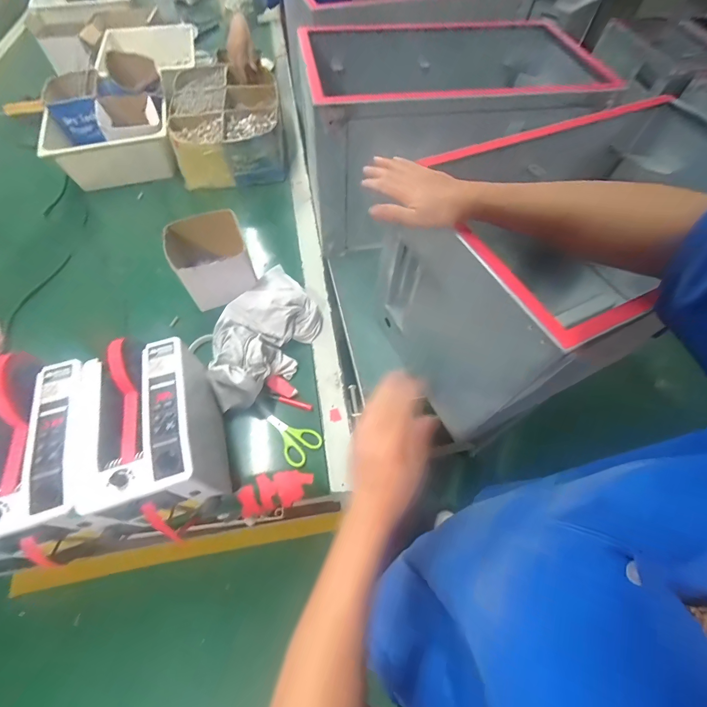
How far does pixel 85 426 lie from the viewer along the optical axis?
1.384ft

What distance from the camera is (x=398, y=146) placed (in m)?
0.592

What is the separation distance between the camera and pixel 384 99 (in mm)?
519

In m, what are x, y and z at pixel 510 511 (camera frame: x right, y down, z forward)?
(0.144, 0.145, 0.310)

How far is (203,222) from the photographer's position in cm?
66.6

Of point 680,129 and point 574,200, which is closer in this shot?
point 574,200

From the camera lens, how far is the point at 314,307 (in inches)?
25.07

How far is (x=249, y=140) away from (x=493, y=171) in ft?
1.941

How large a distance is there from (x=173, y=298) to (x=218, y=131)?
482 mm

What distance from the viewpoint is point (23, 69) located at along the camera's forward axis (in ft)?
3.531

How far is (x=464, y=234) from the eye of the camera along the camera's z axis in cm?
36.5

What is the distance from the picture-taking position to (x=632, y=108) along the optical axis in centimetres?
54.0

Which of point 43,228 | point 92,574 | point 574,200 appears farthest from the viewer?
point 92,574

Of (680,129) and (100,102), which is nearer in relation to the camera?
(680,129)

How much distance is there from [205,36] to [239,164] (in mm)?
1188

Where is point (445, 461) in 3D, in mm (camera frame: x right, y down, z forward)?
(298, 350, 1100)

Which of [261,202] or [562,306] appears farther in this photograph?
[261,202]

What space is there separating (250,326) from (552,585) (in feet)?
1.822

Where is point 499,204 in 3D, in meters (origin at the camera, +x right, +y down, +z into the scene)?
(0.146, -0.148, 0.337)

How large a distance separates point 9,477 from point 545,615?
56.6 cm

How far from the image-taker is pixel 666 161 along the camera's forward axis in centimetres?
64.2

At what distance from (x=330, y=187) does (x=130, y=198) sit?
0.575 meters

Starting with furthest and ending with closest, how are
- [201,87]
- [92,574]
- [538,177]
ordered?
1. [92,574]
2. [201,87]
3. [538,177]
